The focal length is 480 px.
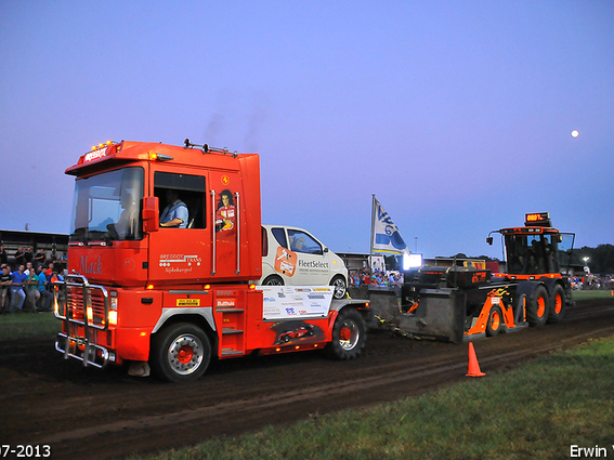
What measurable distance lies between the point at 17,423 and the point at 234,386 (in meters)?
2.85

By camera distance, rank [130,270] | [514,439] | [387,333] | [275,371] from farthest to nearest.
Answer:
[387,333] → [275,371] → [130,270] → [514,439]

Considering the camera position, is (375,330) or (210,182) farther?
(375,330)

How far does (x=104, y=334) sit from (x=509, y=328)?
11.4 meters

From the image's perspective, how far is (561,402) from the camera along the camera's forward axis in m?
6.03

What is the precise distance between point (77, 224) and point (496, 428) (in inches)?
265

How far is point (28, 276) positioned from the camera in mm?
15572

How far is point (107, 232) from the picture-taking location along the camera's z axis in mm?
7153

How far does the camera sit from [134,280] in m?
6.76

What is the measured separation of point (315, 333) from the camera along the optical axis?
29.3 ft

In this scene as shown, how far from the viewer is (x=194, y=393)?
22.0ft

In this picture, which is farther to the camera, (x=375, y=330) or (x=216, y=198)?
(x=375, y=330)

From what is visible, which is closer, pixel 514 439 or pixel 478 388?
pixel 514 439

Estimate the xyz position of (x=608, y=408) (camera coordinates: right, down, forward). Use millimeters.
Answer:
(3574, 2122, 5651)

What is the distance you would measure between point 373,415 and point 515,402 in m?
1.96

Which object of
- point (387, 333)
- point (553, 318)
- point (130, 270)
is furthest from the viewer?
point (553, 318)

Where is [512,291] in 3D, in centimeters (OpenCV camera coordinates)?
(621, 186, 1438)

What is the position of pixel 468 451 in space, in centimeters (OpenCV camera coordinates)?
(151, 208, 446)

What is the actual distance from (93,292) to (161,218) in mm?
1525

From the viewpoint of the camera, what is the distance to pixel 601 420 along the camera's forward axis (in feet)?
17.1

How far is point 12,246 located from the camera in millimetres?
21087

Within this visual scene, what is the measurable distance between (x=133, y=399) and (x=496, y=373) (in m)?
5.82

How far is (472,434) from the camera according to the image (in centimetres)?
492
